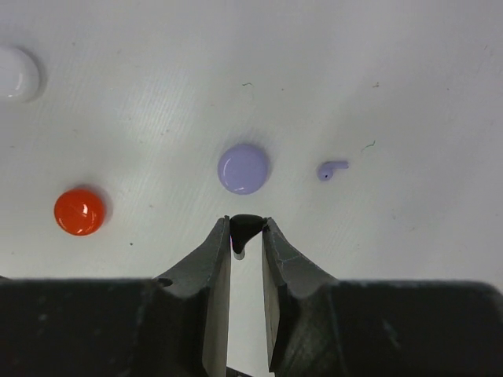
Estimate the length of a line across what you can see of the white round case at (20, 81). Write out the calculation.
Real size ≈ 4.7 cm
Edges: (20, 49), (20, 101)
Size in the image = 101 − 49 = 52 px
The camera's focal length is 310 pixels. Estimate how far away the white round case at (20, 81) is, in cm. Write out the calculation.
Distance = focal length × real size / size in the image = 310 × 4.7 / 52 = 28.0 cm
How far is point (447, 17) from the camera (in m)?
0.283
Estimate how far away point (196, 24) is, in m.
0.282
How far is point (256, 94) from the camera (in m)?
0.298
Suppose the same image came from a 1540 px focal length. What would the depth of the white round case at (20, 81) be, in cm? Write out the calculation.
Distance = focal length × real size / size in the image = 1540 × 4.7 / 52 = 139.2 cm
